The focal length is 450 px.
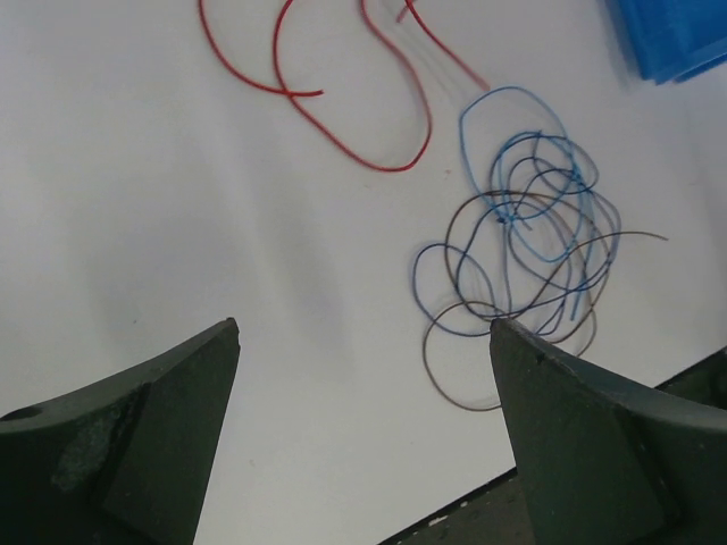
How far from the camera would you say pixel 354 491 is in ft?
1.059

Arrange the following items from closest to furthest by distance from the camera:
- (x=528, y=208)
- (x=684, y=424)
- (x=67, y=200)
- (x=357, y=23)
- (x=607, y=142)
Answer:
(x=684, y=424)
(x=67, y=200)
(x=357, y=23)
(x=528, y=208)
(x=607, y=142)

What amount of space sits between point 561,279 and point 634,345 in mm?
99

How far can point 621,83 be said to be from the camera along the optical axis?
41.9 centimetres

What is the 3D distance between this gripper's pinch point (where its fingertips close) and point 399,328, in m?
0.194

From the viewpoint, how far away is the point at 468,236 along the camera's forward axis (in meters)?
0.362

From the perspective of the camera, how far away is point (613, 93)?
1.363 ft

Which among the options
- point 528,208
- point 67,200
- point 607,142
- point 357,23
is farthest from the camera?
point 607,142

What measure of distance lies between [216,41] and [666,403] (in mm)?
343

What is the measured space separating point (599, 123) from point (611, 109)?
0.071 feet

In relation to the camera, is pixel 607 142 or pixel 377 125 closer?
pixel 377 125

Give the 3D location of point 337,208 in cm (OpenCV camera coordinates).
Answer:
(-2.2, -5.1, 33.2)

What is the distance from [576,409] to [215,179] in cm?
28.1

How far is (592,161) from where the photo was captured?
1.322ft

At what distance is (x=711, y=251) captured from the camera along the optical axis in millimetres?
439

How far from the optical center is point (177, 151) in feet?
0.991

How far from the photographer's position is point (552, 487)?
0.329ft

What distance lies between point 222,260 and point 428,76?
0.221m

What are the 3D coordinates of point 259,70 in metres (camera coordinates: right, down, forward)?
(-0.079, -0.150, 0.322)

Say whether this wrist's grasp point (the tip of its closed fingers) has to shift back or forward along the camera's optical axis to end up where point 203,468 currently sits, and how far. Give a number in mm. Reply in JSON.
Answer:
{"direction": "back", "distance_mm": 31}

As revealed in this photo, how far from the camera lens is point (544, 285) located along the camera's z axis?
37.9 cm

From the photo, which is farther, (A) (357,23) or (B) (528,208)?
(B) (528,208)

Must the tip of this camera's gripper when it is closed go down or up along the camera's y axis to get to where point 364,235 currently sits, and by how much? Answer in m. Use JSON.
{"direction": "up", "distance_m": 0.048}

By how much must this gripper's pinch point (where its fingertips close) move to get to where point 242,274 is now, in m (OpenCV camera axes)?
(-0.085, -0.019, 0.160)

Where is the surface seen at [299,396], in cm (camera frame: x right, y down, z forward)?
(-4.8, 8.6, 31.5)

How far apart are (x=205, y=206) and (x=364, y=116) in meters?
0.138

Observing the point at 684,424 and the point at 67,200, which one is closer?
the point at 684,424
